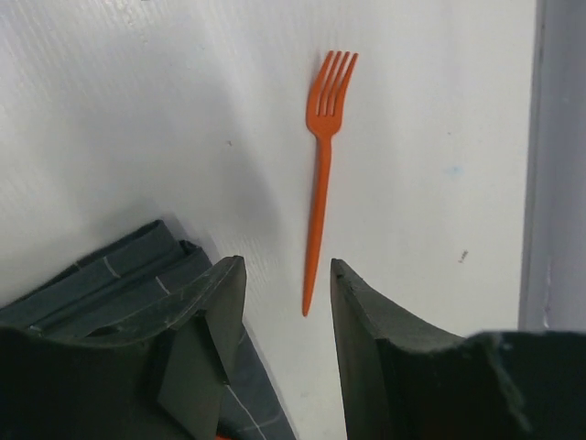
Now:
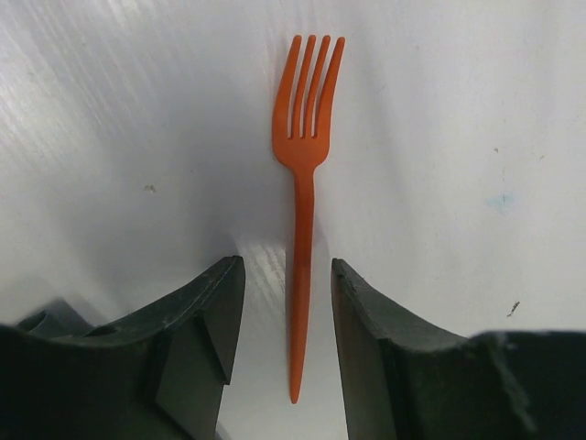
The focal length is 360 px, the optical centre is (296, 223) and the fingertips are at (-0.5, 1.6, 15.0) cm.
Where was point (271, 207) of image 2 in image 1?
[301, 162]
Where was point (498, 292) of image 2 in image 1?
[452, 243]
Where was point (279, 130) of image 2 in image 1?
[311, 109]
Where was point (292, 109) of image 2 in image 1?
[320, 96]
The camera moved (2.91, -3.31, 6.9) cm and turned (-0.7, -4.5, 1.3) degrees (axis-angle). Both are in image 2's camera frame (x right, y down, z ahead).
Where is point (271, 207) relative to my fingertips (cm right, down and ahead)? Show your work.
Same point in image 1: (301, 162)
Lens distortion: small
With the camera's turn undone = (301, 162) rotated by (0.7, 4.5, -1.3) degrees = (328, 157)
Shift in x = 328 − 271 = 57 px
Pixels from centre = 328 − 296 = 32 px
Depth = (focal length × move right − pixels from centre × move ahead) / shift = (360 × 2.91 − 32 × 6.9) / 57 = (1047.6 − 220.8) / 57 = 826.8 / 57 = 14.5 cm
Right of the camera = (x − centre x) × depth / focal length = (271 − 296) × 14.5 / 360 = -1.0 cm
Down from the camera = (y − centre y) × depth / focal length = (207 − 223) × 14.5 / 360 = -0.6 cm
From the fingertips = (right, down, depth) − fingertips = (-1.0, -0.6, 14.5) − (-0.5, 1.6, 15.0) = (-0.5, -2.2, -0.5) cm
Between the fingers? maybe
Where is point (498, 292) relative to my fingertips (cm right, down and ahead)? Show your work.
Same point in image 1: (452, 243)
Lens distortion: small
With the camera's turn undone = (452, 243) rotated by (0.7, 4.5, -1.3) degrees = (487, 235)
Shift in y = 235 − 292 = -57 px
Pixels from centre = 235 − 223 = 12 px
Depth = (focal length × move down − pixels from centre × move ahead) / shift = (360 × (-3.31) − 12 × 6.9) / (-57) = (-1191.6 − 82.8) / (-57) = -1274.4 / (-57) = 22.4 cm
Right of the camera ≈ 12.8 cm
Down from the camera ≈ 4.3 cm
From the fingertips = (right, down, depth) − fingertips = (12.8, 4.3, 22.4) − (-0.5, 1.6, 15.0) = (13.3, 2.7, 7.4) cm
Between the fingers? no
